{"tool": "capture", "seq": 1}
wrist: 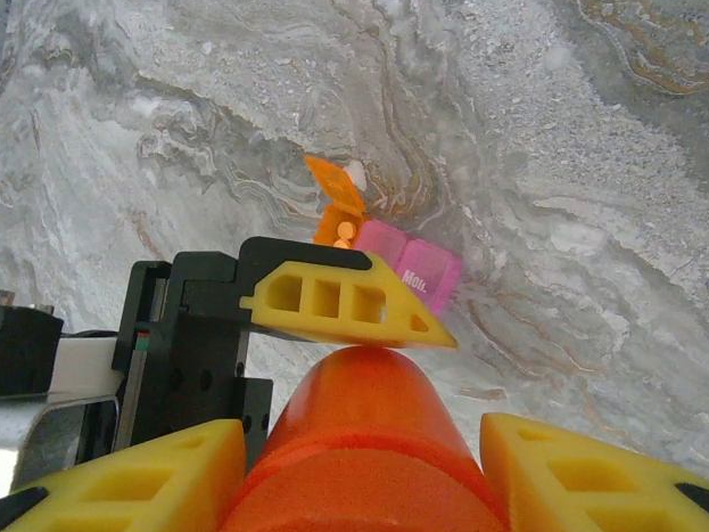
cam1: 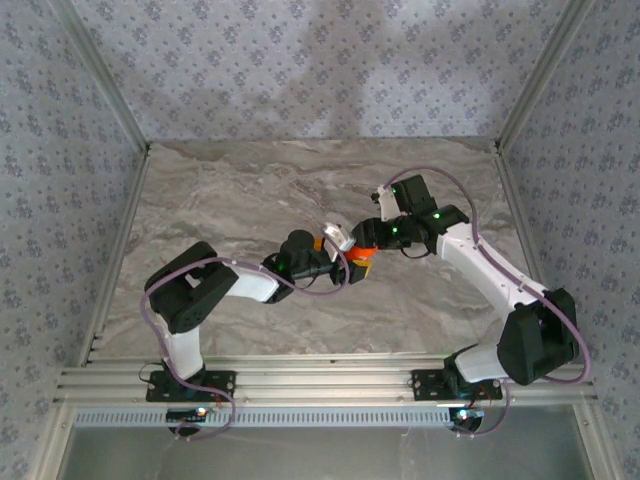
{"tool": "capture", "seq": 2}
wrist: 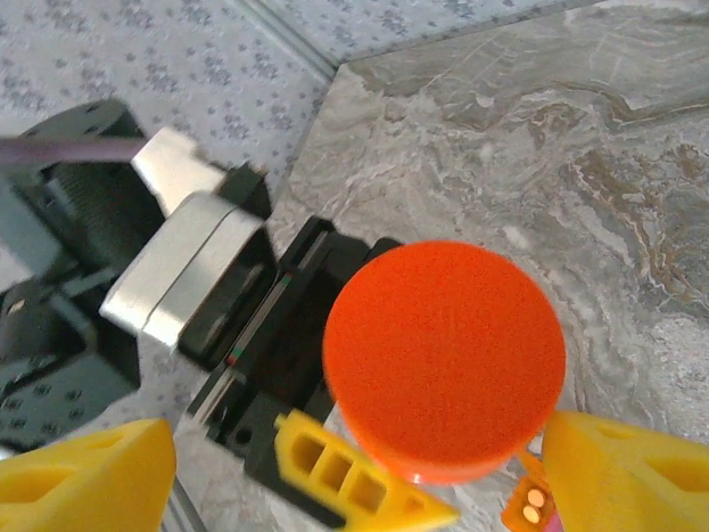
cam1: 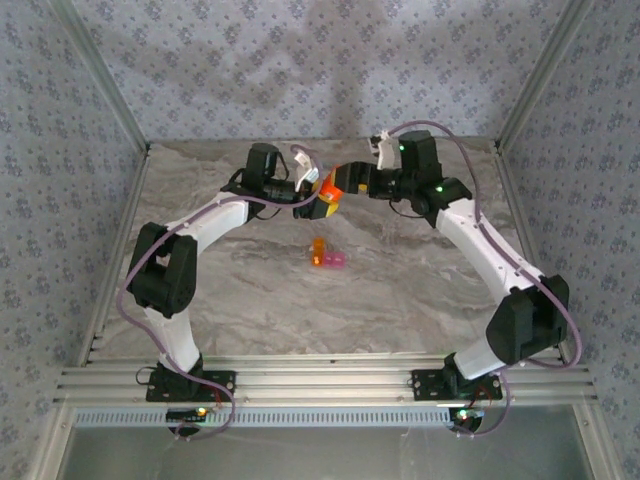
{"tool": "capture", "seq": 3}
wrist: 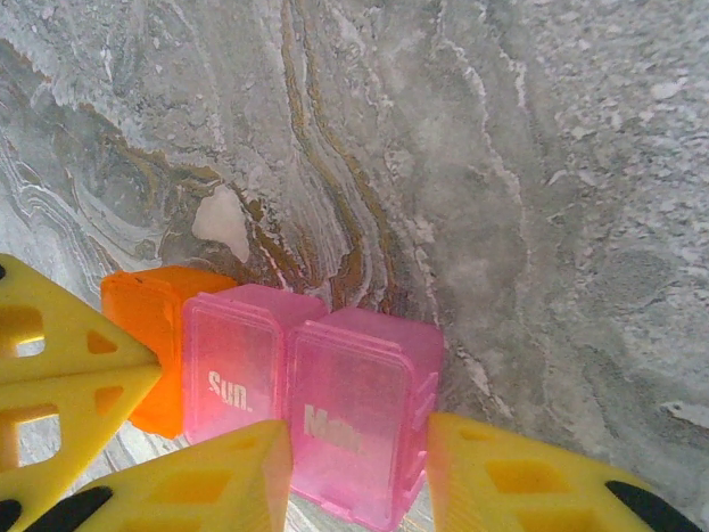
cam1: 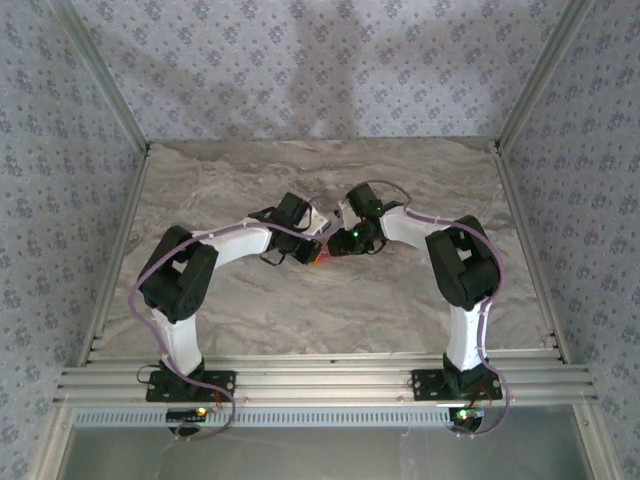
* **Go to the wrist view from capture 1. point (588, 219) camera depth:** 21.4 cm
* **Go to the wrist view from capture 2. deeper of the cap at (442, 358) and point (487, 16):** point (487, 16)
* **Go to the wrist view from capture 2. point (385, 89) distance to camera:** 64.0 cm
